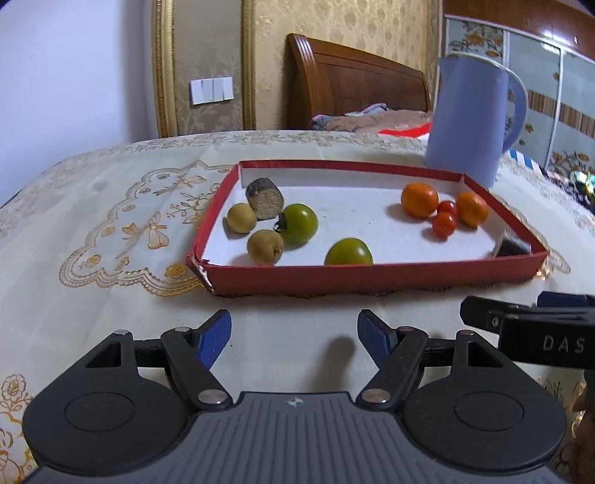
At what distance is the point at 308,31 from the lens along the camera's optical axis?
1077 millimetres

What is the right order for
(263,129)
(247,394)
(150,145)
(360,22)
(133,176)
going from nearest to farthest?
(247,394) → (133,176) → (150,145) → (263,129) → (360,22)

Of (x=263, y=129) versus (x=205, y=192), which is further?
(x=263, y=129)

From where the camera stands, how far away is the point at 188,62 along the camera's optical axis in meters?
0.74

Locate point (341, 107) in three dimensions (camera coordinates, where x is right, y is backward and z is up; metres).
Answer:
(0.239, -1.300, 0.719)

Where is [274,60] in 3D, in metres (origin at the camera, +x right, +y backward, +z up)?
(-0.090, -1.031, 0.822)

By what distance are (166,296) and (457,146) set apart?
1.556 ft

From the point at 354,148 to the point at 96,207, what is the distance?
1.524 feet

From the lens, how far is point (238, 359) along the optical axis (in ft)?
0.50

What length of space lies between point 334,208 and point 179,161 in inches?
11.96

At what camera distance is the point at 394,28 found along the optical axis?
1.56 meters

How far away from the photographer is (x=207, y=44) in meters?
0.75

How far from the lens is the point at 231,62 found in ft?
2.81

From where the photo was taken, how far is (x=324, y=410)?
0.06 meters

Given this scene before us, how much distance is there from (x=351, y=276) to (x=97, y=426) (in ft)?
0.54

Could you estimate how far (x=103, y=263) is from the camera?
217mm

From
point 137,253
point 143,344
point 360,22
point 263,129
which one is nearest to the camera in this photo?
point 143,344

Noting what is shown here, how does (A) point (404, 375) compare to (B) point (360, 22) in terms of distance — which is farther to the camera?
(B) point (360, 22)

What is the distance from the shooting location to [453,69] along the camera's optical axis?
1.120 feet

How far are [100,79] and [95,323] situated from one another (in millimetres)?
887

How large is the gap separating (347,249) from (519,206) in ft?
1.25

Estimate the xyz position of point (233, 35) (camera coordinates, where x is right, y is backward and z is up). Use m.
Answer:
(-0.229, -0.799, 0.789)

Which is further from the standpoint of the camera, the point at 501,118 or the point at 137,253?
the point at 501,118
